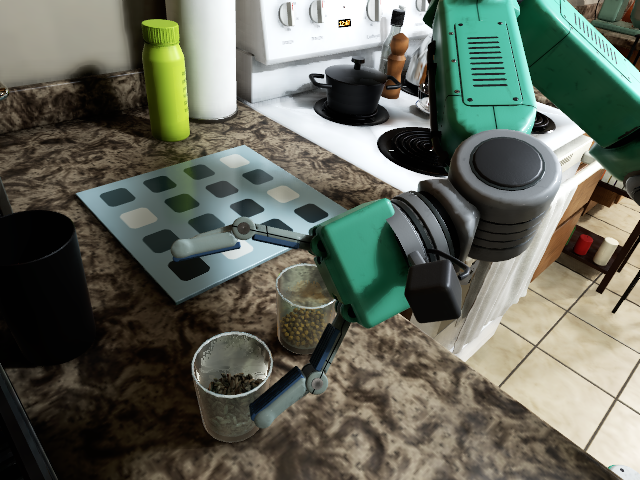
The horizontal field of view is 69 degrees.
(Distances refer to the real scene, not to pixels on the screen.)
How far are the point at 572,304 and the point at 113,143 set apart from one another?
194.6cm

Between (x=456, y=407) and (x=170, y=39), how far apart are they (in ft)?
2.370

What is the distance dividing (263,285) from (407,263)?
334mm

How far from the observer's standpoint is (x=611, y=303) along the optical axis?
80.92 inches

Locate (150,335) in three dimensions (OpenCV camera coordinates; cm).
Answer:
(-18.9, 10.7, 51.7)

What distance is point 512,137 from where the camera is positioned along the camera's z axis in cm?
32.0

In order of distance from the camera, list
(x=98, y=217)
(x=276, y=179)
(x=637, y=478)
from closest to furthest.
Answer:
(x=98, y=217), (x=276, y=179), (x=637, y=478)

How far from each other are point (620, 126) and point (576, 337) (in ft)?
5.112

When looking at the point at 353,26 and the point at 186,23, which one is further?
the point at 353,26

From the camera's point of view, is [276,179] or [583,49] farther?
[276,179]

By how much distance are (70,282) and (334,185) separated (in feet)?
1.601

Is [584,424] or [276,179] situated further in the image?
[584,424]

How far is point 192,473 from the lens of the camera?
0.402 m

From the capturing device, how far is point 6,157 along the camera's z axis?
2.593 ft

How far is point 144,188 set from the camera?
2.436 ft

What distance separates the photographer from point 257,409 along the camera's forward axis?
11.62 inches

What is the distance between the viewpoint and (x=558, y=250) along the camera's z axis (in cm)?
196.7

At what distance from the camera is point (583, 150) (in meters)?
1.252

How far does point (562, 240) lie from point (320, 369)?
74.92 inches

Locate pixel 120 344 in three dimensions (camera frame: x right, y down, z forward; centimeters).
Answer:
(-21.7, 11.4, 50.4)

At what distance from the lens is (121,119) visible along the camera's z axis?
0.954 meters

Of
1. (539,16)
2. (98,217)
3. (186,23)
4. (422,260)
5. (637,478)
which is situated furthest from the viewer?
(637,478)

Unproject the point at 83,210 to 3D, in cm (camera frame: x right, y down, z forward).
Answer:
(-35.3, -4.4, 69.1)
